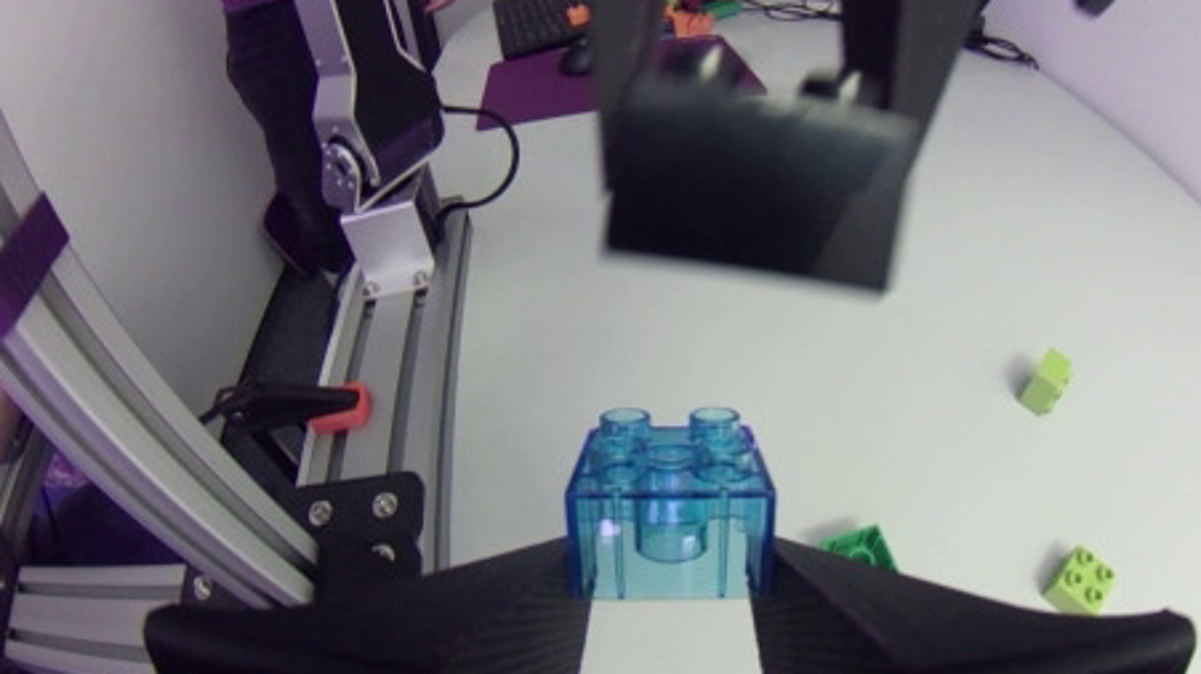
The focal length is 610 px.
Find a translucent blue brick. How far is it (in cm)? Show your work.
Location: (669, 488)
Edge pixels: (565, 503), (773, 503)
Apparent size = 773 - 565 = 208 px
True size ~ 3.2 cm
Distance = focal length * true size / apparent size = 610 * 3.2 / 208 = 9.4 cm
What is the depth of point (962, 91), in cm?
69.7
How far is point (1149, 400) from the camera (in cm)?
35.5
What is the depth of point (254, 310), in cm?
140.3
